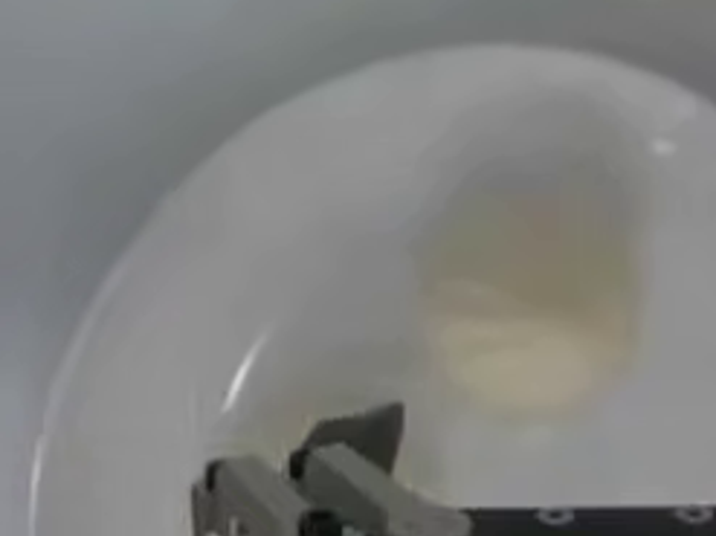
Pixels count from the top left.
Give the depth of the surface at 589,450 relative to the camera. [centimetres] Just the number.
36.4
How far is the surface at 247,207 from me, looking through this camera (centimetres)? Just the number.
33.1
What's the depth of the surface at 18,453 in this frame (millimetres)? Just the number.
347
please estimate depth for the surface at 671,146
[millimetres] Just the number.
342
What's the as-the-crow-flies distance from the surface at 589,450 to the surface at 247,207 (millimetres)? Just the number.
157
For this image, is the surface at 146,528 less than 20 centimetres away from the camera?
No.
